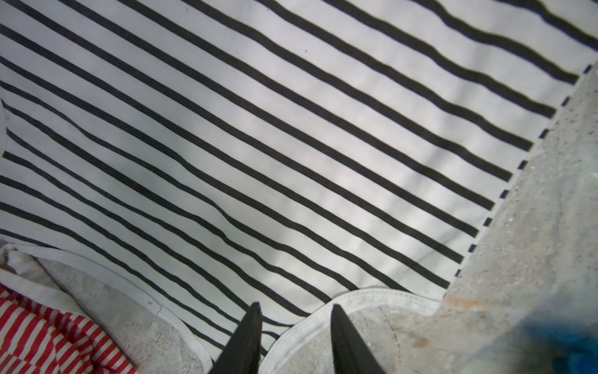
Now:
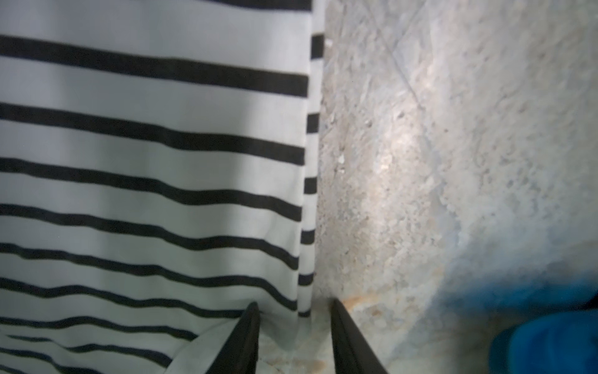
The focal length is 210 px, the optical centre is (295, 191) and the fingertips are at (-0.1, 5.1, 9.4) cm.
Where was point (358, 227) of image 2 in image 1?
[500, 259]
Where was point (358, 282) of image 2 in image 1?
[482, 291]
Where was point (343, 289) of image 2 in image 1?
[471, 292]
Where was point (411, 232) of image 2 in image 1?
[527, 273]
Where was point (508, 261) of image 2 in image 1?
[572, 313]
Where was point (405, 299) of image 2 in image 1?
[504, 314]
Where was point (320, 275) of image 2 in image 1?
[463, 278]
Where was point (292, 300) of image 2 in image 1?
[447, 282]
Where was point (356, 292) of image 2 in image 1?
[478, 298]
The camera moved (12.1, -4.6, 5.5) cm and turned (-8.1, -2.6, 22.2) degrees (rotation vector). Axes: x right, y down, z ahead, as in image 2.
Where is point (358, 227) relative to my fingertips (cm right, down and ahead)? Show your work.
In image 1: (500, 259)
Lens distortion: small
With the camera's turn undone = (500, 259) rotated by (8.1, 2.6, -22.2) degrees = (523, 144)
Disparity in x = 523 − 358 = 165 px
Pixels from centre = 523 − 295 = 228 px
Depth = (focal length × move right − pixels from centre × move ahead) / disparity = (210 × 12.1 − 228 × 5.5) / 165 = (2541 − 1254) / 165 = 1287 / 165 = 7.8 cm
Right of the camera = (x − centre x) × depth / focal length = (358 − 295) × 7.8 / 210 = 2.3 cm
Down from the camera = (y − centre y) × depth / focal length = (227 − 191) × 7.8 / 210 = 1.3 cm
Offset = (right, down, depth) − fingertips = (2.3, 1.3, 7.8) − (-0.1, 5.1, 9.4) = (2.4, -3.8, -1.6) cm
Between the fingers? no
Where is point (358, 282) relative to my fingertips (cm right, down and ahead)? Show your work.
In image 1: (482, 291)
Lens distortion: small
With the camera's turn undone = (482, 291) rotated by (8.1, 2.6, -22.2) degrees = (512, 182)
Disparity in x = 512 − 358 = 154 px
Pixels from centre = 512 − 295 = 217 px
Depth = (focal length × move right − pixels from centre × move ahead) / disparity = (210 × 12.1 − 217 × 5.5) / 154 = (2541 − 1193.5) / 154 = 1347.5 / 154 = 8.8 cm
Right of the camera ≈ 2.6 cm
Down from the camera ≈ 3.5 cm
Offset = (right, down, depth) − fingertips = (2.6, 3.5, 8.8) − (-0.1, 5.1, 9.4) = (2.7, -1.6, -0.6) cm
Between the fingers? maybe
